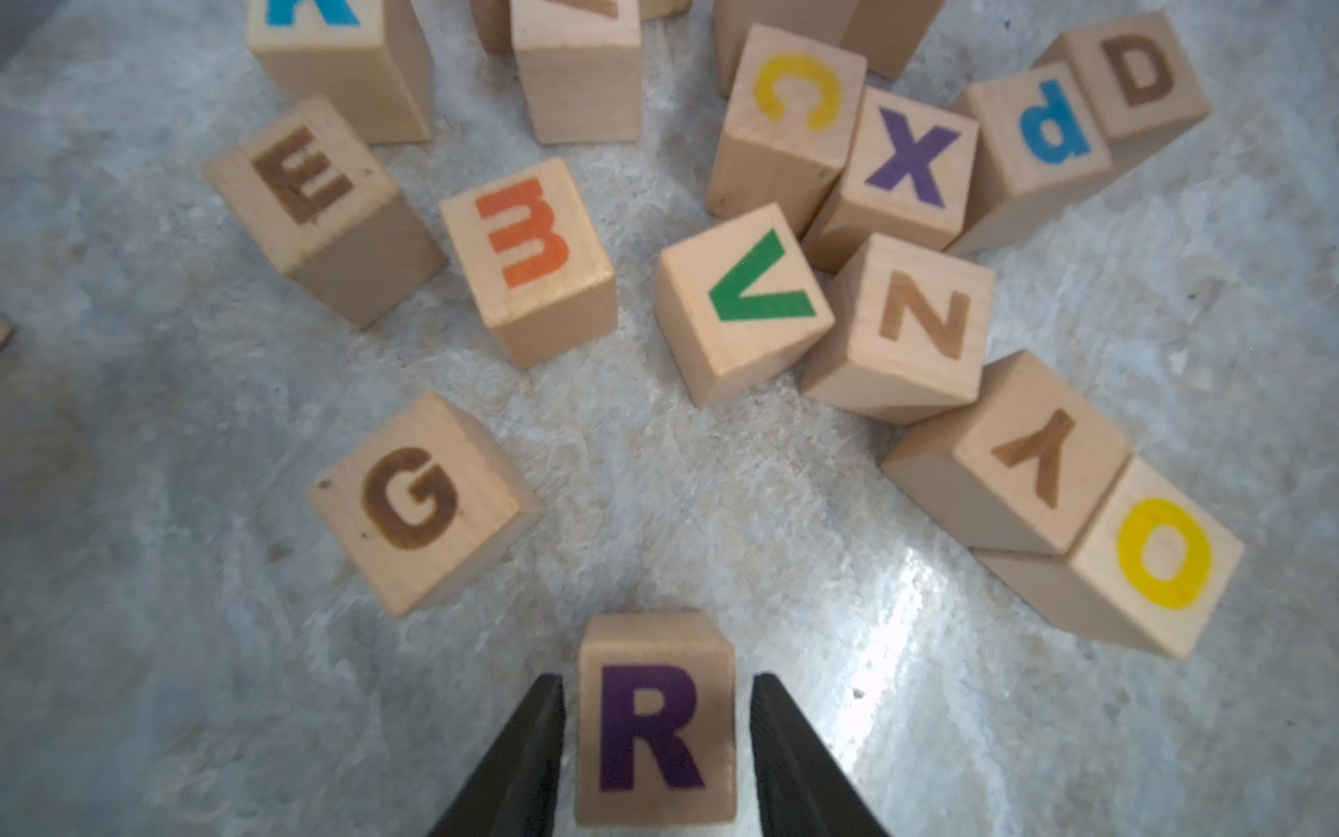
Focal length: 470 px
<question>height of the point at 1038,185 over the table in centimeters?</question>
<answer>2.9 cm</answer>
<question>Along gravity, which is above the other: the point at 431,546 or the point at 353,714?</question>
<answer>the point at 431,546</answer>
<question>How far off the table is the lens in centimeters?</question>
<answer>12.3 cm</answer>
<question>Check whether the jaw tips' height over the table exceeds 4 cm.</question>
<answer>no</answer>
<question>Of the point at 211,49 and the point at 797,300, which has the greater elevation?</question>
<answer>the point at 797,300</answer>
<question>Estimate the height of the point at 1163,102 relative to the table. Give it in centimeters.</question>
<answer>3.0 cm</answer>
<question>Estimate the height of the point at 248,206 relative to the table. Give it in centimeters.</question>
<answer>2.9 cm</answer>
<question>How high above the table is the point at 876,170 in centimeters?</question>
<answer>2.9 cm</answer>
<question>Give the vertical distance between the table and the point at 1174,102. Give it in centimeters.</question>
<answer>3.0 cm</answer>
